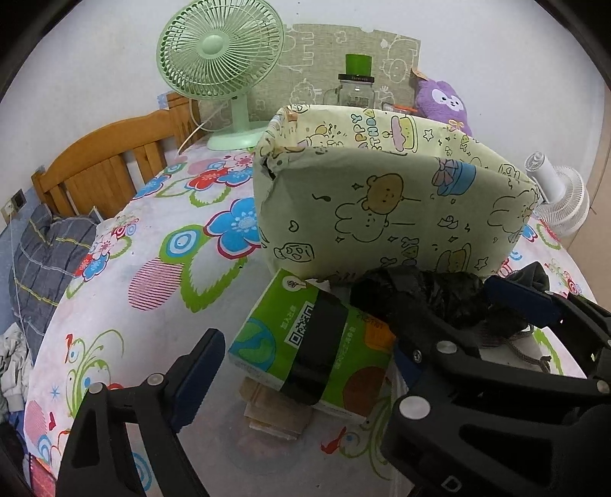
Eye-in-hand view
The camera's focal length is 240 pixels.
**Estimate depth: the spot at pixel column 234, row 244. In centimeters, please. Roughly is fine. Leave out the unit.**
20

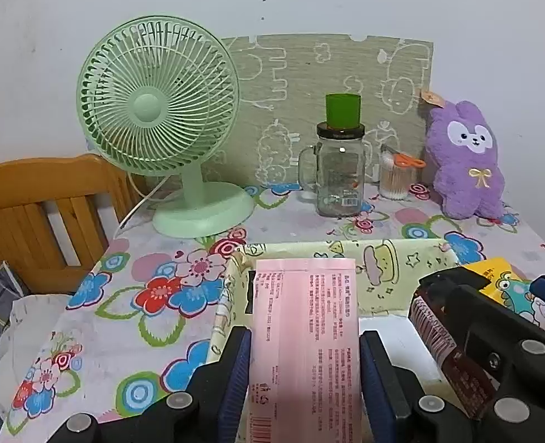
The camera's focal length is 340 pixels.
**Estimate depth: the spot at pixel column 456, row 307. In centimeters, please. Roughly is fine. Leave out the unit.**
10

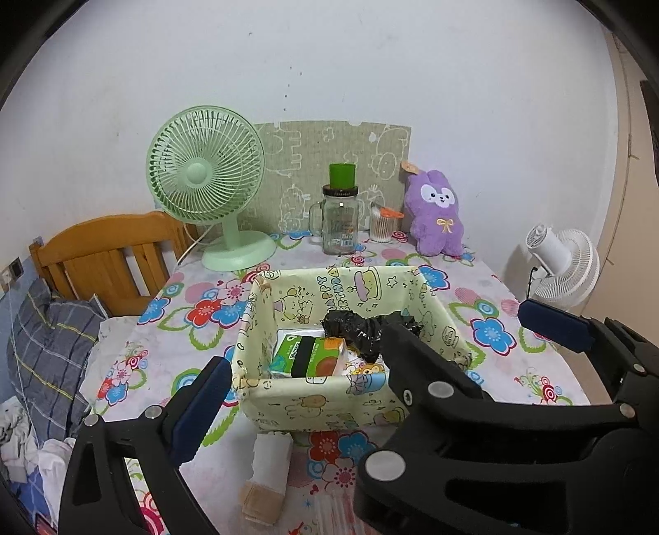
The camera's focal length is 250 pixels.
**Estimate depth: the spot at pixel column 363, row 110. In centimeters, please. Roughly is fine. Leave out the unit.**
49

